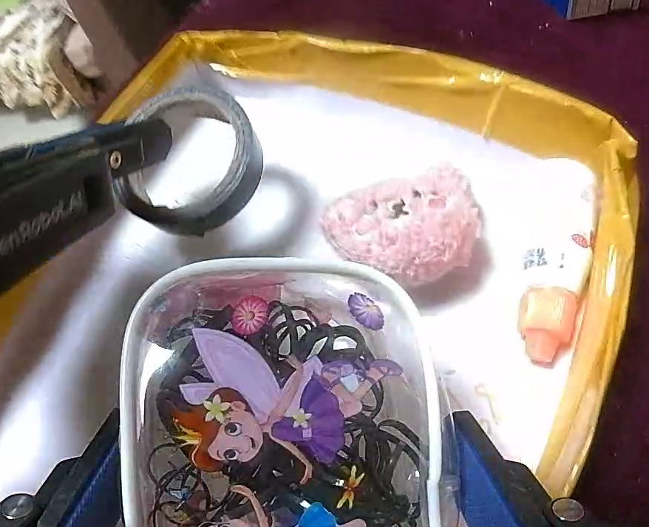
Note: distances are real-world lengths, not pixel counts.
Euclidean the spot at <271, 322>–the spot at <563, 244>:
103 mm.
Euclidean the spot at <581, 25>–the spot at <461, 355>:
227 mm.
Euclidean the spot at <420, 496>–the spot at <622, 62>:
255 mm.
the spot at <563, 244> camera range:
139 mm.
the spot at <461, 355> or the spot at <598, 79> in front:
The spot at <461, 355>.
